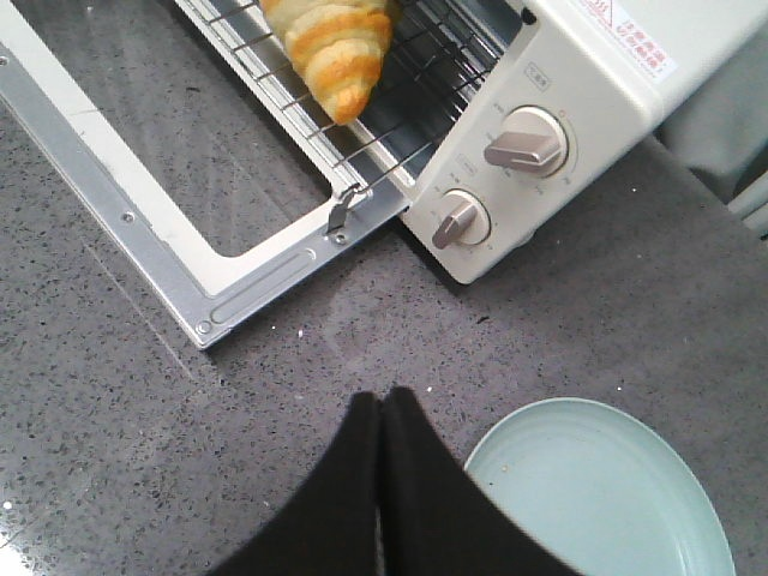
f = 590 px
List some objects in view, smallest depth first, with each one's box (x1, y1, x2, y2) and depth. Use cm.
white toaster oven: [0, 0, 768, 348], 30.4 cm
croissant: [260, 0, 397, 125], 32.8 cm
light green plate: [466, 398, 736, 576], 38.8 cm

